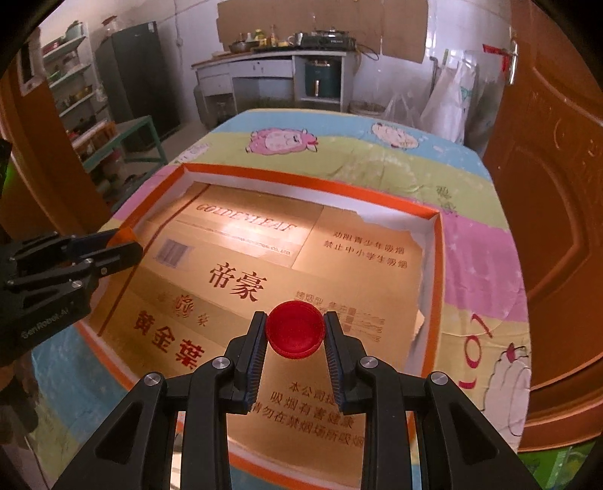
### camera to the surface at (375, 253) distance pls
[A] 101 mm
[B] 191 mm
B

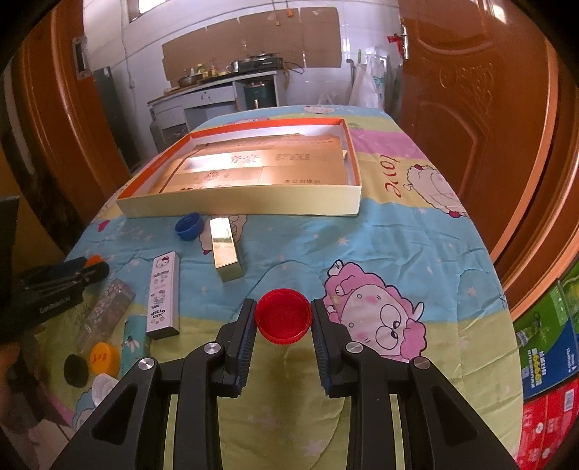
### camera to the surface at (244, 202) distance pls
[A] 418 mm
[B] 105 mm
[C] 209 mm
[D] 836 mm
C

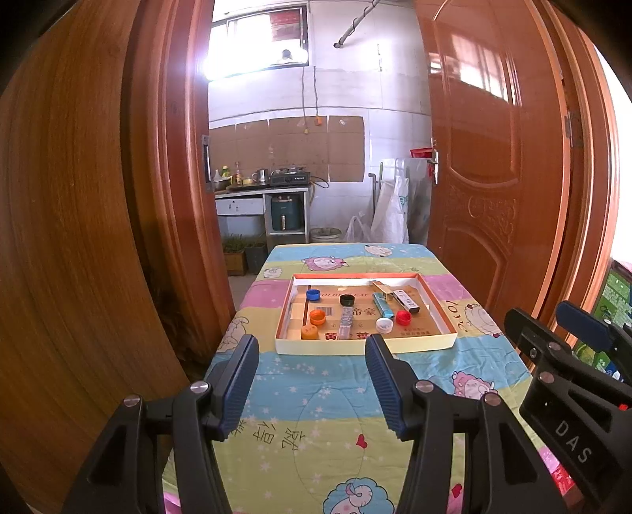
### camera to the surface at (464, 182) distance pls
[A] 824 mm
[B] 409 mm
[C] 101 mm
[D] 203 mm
A

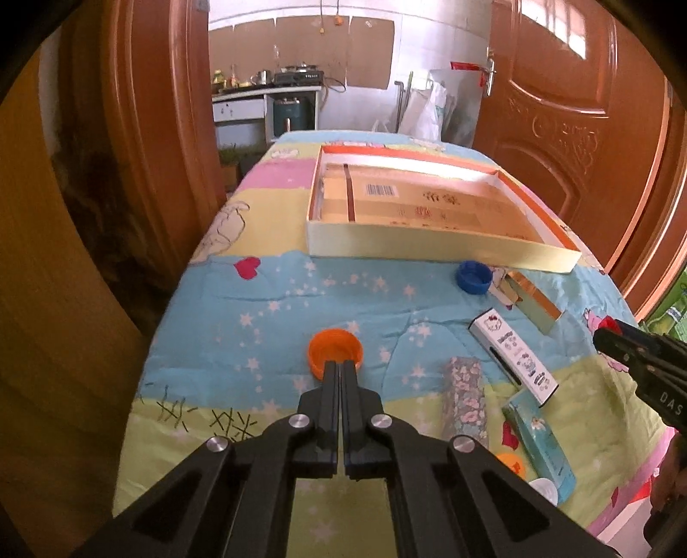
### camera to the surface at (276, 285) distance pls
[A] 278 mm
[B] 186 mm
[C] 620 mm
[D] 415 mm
B

